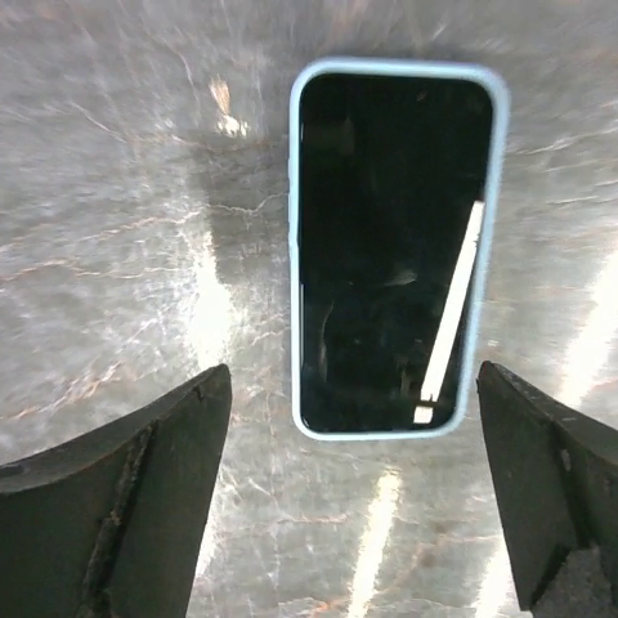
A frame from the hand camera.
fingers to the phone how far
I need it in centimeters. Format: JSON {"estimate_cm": 6.2}
